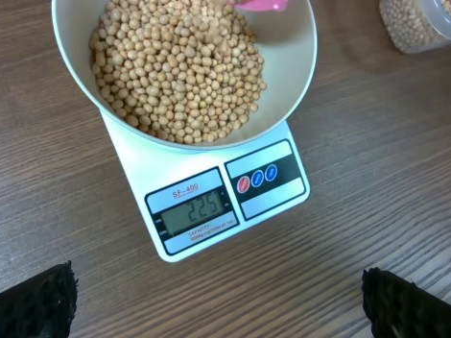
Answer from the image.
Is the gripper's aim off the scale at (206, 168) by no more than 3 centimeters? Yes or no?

no

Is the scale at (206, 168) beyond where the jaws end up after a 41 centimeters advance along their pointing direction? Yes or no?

no

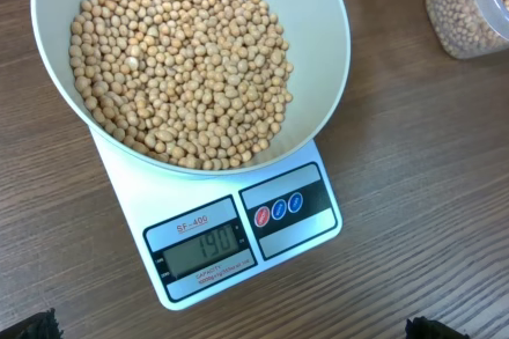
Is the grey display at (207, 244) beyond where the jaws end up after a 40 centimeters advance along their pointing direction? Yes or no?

no

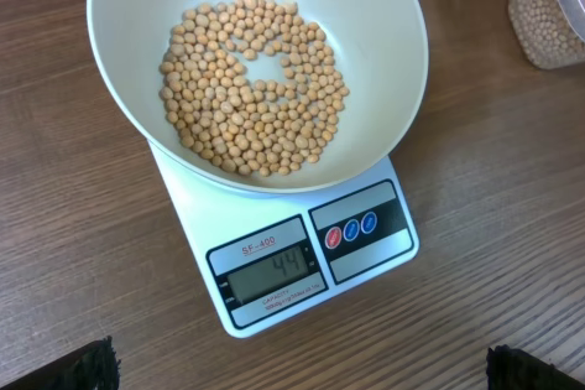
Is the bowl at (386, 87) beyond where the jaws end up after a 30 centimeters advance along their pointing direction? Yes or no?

no

